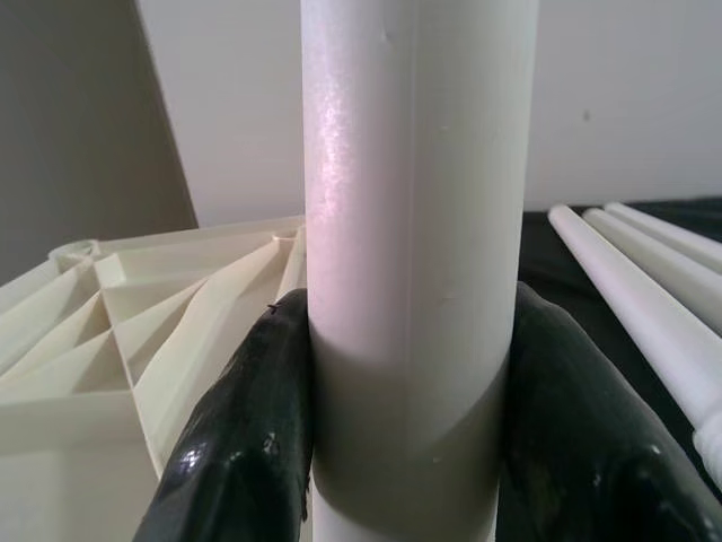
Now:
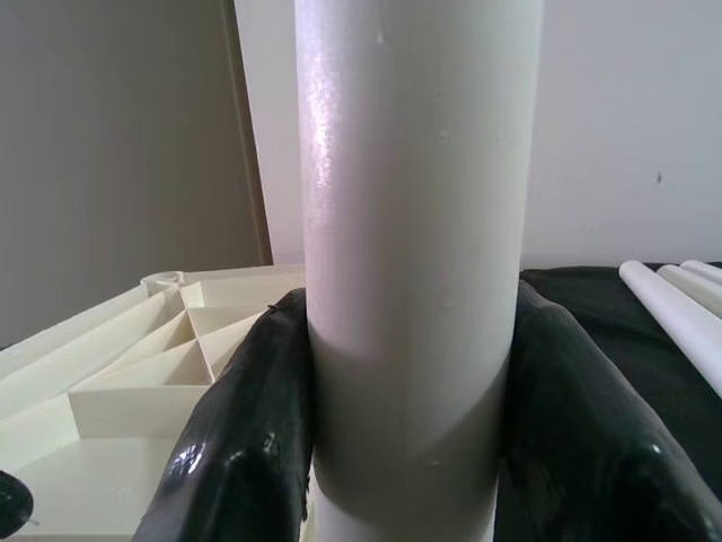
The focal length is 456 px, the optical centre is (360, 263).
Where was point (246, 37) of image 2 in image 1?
out of view
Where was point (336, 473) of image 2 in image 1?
on the gripper
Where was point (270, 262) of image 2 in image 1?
[193, 223]
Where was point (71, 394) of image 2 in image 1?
out of view
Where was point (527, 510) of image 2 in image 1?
on the gripper
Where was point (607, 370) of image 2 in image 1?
on the gripper
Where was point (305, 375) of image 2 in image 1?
on the gripper
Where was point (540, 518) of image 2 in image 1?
on the gripper
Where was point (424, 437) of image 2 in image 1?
moved
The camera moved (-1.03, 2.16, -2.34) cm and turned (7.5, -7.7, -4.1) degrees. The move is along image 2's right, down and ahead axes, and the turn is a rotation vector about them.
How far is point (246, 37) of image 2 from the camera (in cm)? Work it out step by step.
In image 1: out of view, so can't triangulate
Depth by eye ≈ 64.5 cm
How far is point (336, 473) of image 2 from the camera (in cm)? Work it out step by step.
In image 1: it moves with the camera, so can't triangulate
Depth by eye ≈ 7.5 cm
